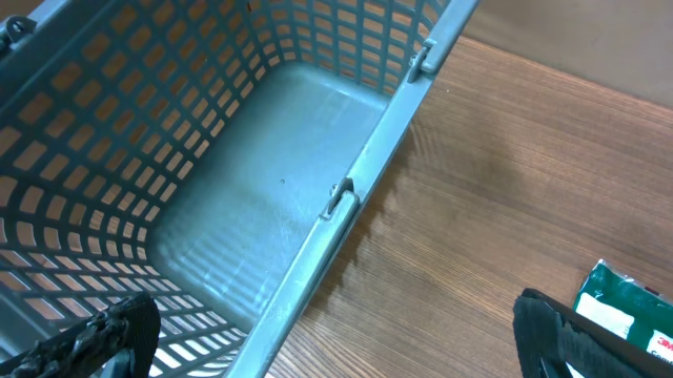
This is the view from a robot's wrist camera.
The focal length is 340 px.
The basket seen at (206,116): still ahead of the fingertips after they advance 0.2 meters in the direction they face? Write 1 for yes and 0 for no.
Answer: 1
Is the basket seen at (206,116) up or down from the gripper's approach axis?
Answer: down
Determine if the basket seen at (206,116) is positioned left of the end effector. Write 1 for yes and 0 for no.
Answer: 1
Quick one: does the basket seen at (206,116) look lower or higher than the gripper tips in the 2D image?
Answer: higher
